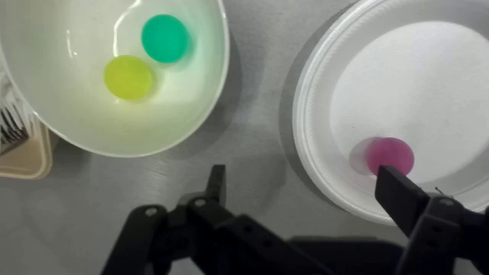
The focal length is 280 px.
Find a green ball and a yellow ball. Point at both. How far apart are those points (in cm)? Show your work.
Green ball: pixel (165, 37), depth ~ 24.3 cm
Yellow ball: pixel (128, 75), depth ~ 25.4 cm
Offset in the image plane ~ 4.8 cm
Depth offset = 25.4 - 24.3 = 1.1 cm
Distance = sqrt(offset in the image plane**2 + depth offset**2) = sqrt(4.8**2 + 1.1**2) = 4.9 cm
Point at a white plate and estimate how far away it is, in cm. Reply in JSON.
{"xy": [394, 80], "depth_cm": 26.3}
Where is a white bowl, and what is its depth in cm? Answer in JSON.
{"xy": [65, 35], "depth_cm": 25.4}
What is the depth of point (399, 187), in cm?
13.5
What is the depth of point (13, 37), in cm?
22.1
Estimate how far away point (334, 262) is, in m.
0.086
